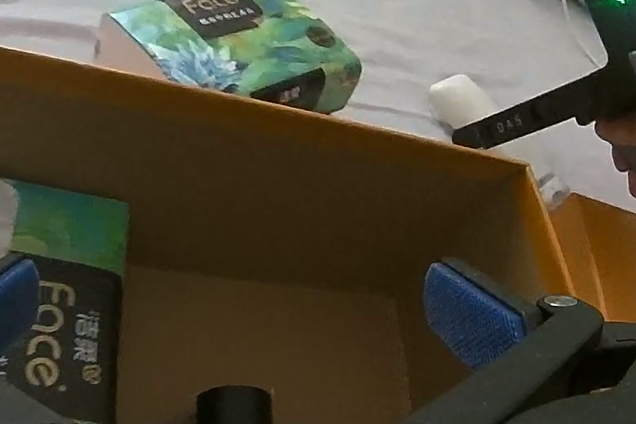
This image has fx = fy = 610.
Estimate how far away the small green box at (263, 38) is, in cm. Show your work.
True size: about 13.5 cm
Edges: (125, 9), (357, 58)
Apparent size = sqrt((357 - 125)^2 + (58 - 9)^2) = 237 px
Depth = focal length * true size / apparent size = 610 * 13.5 / 237 = 34.7 cm
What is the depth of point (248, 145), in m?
0.201
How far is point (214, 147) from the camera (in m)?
0.202
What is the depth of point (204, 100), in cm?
18.7
